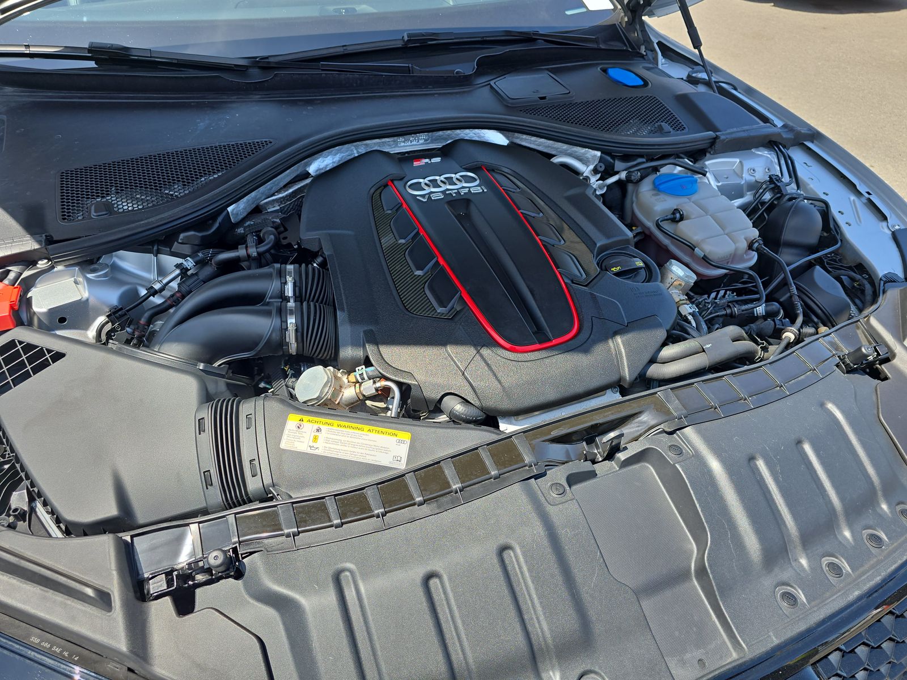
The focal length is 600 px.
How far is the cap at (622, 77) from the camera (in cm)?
133.5
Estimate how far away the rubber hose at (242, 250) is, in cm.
101.6
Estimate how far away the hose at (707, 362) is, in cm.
85.9
